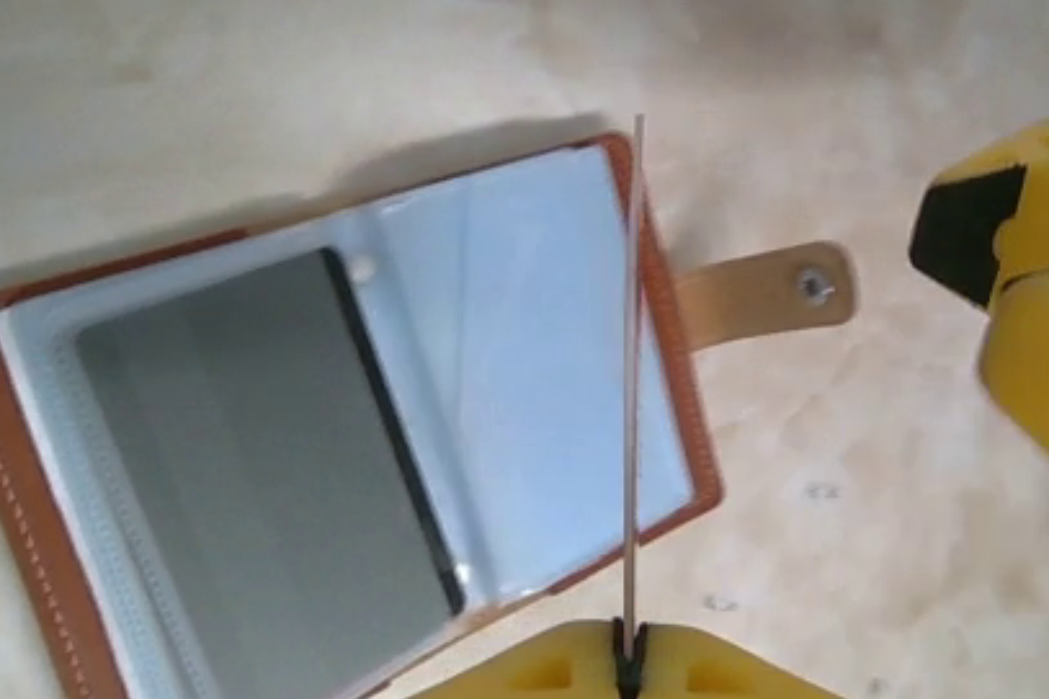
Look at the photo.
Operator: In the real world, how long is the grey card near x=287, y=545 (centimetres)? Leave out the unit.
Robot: 8.6
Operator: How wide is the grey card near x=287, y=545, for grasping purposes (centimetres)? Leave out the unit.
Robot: 5.7
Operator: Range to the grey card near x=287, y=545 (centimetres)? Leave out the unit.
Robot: 20.1
